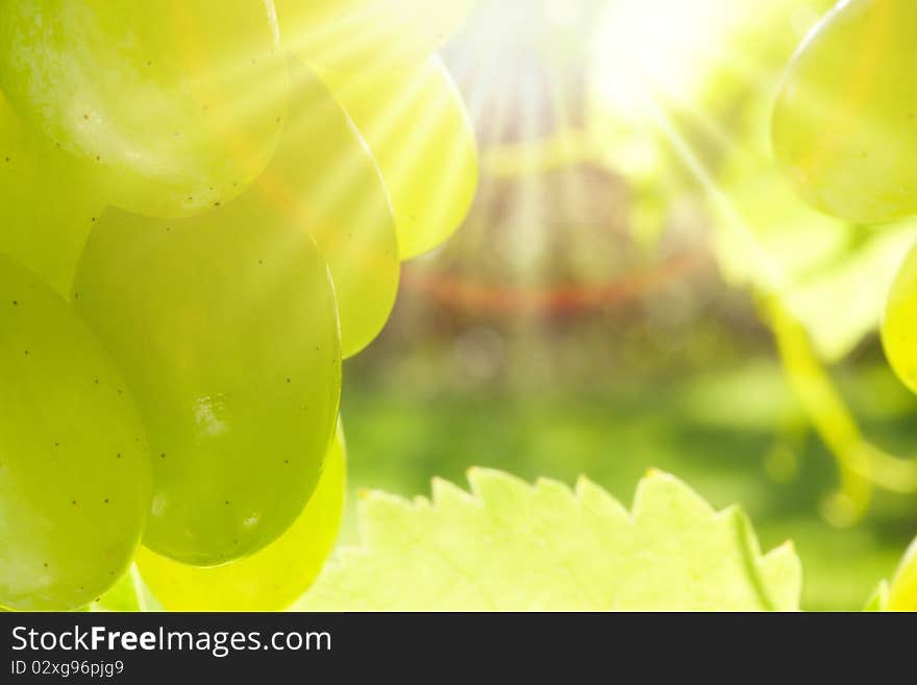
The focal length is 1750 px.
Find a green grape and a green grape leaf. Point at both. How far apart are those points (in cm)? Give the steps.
Green grape: at (220, 367), depth ~ 11.3 cm
Green grape leaf: at (552, 552), depth ~ 15.4 cm
Offset in the image plane ~ 2.9 cm
Depth offset = 15.4 - 11.3 = 4.1 cm
Total distance = sqrt(offset in the image plane**2 + depth offset**2) = sqrt(2.9**2 + 4.1**2) = 5.0 cm
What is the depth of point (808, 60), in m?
0.120
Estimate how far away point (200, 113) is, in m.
0.106
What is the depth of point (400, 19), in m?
0.129
